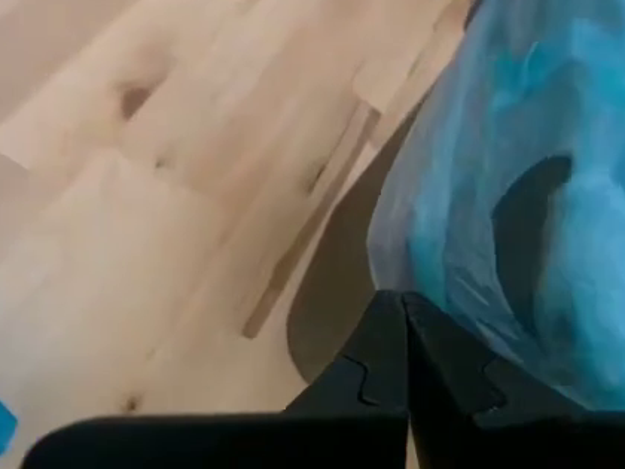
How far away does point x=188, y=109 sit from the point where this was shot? about 31 cm
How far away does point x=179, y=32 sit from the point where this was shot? about 32 cm
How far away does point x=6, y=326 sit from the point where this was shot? about 25 cm
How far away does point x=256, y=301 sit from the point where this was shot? about 30 cm
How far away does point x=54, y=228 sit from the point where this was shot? about 27 cm
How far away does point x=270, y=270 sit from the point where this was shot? about 30 cm
